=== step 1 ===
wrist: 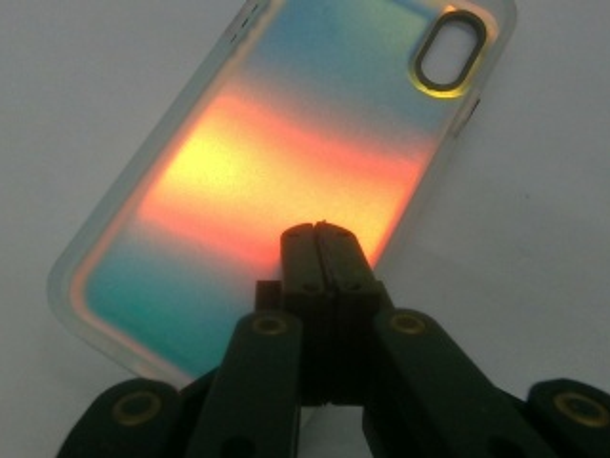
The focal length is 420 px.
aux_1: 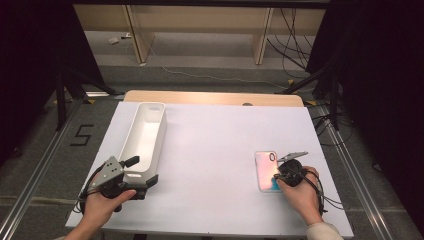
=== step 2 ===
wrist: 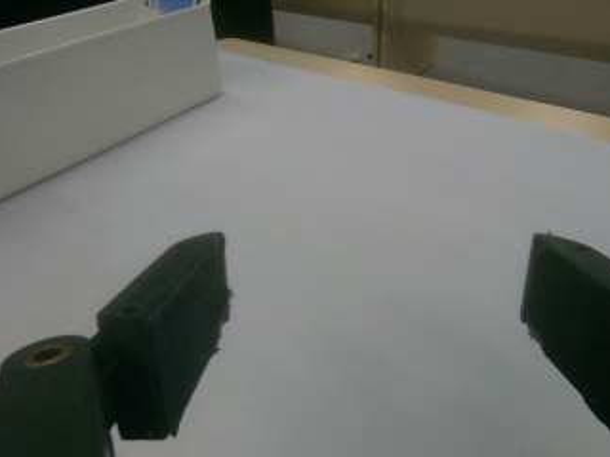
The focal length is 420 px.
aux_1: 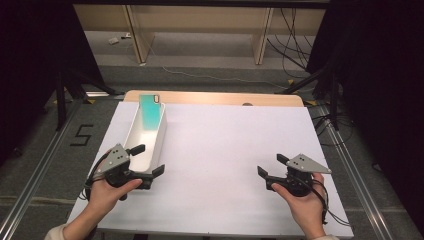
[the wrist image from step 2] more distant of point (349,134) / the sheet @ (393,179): point (349,134)
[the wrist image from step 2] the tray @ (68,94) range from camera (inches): 14
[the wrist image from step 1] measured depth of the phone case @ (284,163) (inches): 5
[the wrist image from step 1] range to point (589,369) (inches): 5
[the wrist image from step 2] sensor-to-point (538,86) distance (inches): 72
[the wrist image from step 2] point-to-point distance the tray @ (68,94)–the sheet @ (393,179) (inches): 11
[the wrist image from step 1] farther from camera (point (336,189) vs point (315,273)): point (336,189)
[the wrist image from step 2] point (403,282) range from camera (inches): 10
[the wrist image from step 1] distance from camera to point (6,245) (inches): 4
